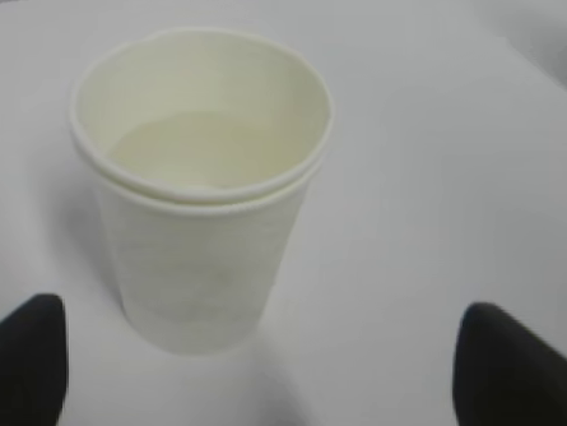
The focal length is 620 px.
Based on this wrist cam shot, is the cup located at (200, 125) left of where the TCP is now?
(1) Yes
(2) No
(1) Yes
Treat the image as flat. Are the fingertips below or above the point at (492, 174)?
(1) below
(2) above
(1) below
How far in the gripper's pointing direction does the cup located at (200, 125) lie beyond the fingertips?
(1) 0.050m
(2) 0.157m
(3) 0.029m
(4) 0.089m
(4) 0.089m
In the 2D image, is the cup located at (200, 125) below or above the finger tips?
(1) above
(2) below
(1) above
